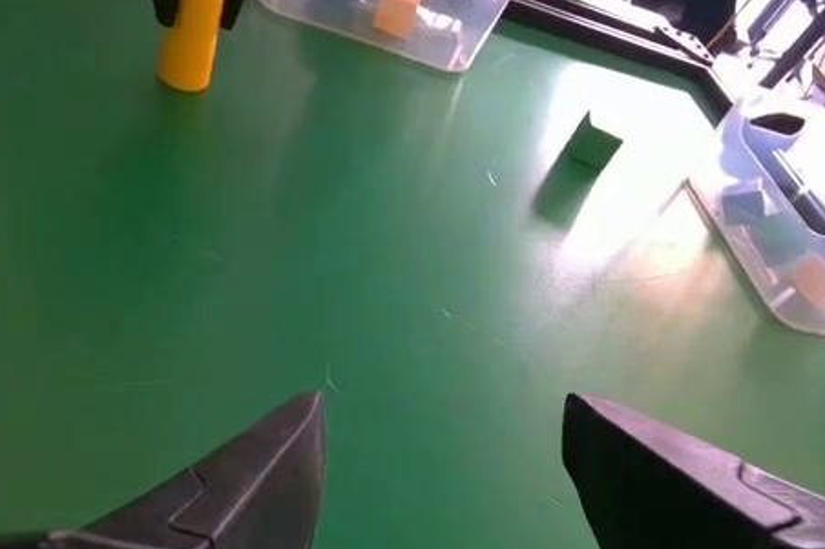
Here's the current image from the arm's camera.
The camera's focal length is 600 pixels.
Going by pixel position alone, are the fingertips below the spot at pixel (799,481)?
no
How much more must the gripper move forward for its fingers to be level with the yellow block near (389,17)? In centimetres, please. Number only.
41.6
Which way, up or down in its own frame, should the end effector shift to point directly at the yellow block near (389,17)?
up
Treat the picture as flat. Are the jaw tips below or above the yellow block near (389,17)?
below
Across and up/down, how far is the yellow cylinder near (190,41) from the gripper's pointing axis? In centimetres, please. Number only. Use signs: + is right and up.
(-12.9, 8.3)
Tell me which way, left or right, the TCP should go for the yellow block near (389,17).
left
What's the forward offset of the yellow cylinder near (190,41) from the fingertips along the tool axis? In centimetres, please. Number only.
27.1
